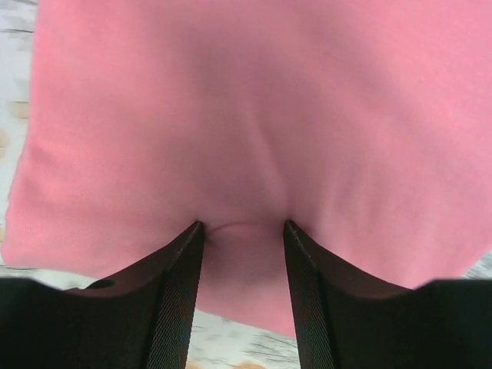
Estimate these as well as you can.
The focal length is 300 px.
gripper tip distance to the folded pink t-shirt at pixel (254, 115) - 5.4 cm
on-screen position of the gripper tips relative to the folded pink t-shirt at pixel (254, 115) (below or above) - below
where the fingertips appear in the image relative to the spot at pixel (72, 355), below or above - above
